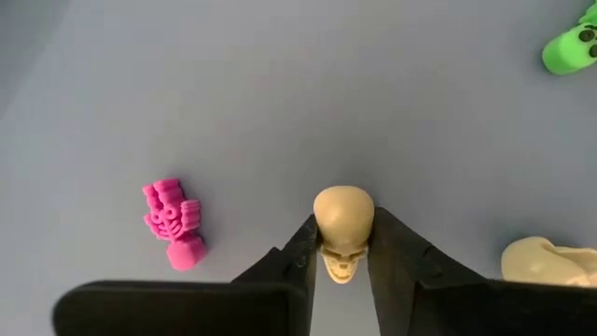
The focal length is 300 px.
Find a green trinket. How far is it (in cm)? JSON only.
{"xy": [569, 49], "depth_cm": 8.0}
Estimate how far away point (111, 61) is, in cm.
11.2
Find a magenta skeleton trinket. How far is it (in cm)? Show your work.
Position in the image: (173, 222)
Endpoints: (168, 179), (179, 270)
Span in the image = √((179 - 168)² + (270 - 179)²) = 92 px
True span ≈ 3.4 cm
Distance from the camera = focal length × true span / span in the image = 300 × 3.4 / 92 = 11.1 cm
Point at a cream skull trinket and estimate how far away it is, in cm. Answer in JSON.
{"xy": [344, 219], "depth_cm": 9.1}
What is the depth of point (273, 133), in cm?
10.7
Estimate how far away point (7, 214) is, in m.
0.134
